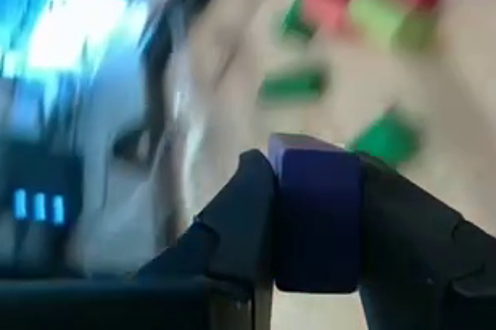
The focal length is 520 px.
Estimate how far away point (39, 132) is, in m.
3.49
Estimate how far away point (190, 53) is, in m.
0.68
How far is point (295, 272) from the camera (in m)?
0.09
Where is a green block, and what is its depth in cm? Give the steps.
Pixel: (388, 140)
Opposite edges: (370, 126), (405, 161)
Apparent span = √((405 - 370)² + (161 - 126)²) = 49 px
Real span ≈ 3.2 cm
Depth = focal length × real span / apparent span = 520 × 3.2 / 49 = 34.0 cm
